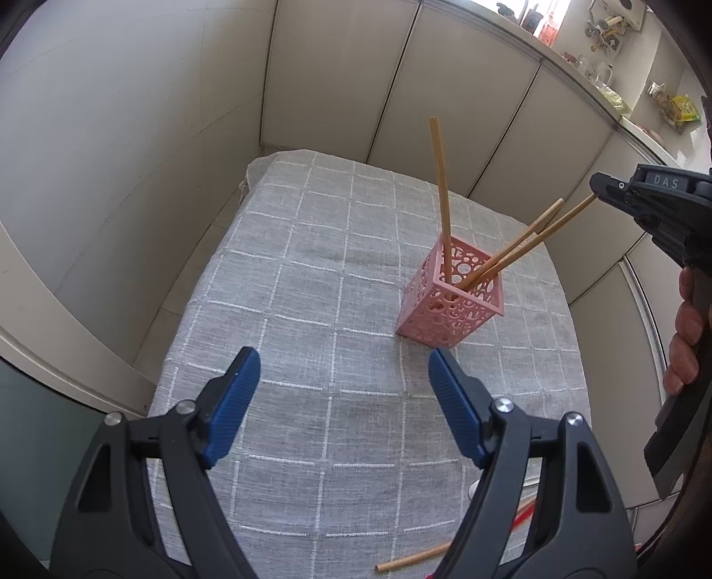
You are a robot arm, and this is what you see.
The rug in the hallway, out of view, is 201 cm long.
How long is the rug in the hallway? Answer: The rug in the hallway is 201 cm long.
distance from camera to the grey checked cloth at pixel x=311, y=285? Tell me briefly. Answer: Somewhere near 0.296m.
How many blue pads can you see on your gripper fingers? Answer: Two blue pads.
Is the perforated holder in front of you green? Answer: No, the perforated holder is pink.
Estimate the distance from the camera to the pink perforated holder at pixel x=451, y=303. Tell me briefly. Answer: Around 0.226m.
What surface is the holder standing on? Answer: It is standing on a table covered with a grey cloth with white checked lines.
